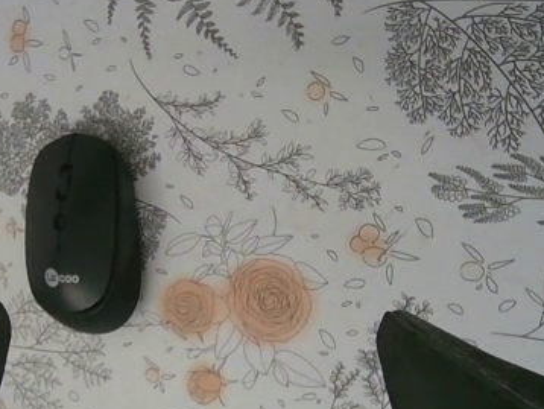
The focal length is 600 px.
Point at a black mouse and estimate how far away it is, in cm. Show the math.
Pixel: (84, 233)
Endpoints: (84, 134), (84, 332)
Span in pixels = 332 - 134 = 198 px
Real span: about 9.5 cm
Depth = focal length * real span / span in pixels = 600 * 9.5 / 198 = 28.8 cm
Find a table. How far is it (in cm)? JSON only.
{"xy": [438, 187], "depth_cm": 22.9}
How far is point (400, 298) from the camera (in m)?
0.242
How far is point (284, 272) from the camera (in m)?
0.263
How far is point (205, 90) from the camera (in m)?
0.268
